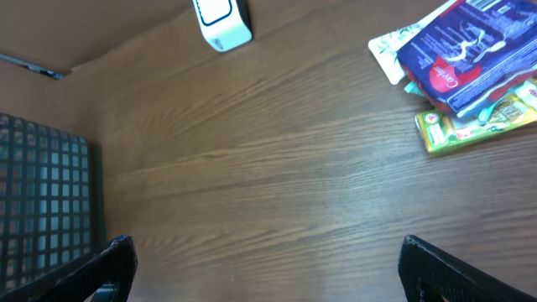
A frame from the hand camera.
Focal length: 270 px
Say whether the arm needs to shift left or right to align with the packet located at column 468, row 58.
The answer is right.
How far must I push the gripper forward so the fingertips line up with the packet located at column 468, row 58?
Around 230 mm forward.
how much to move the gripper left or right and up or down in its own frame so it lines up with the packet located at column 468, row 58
You'd move 213 mm right and 41 mm up.
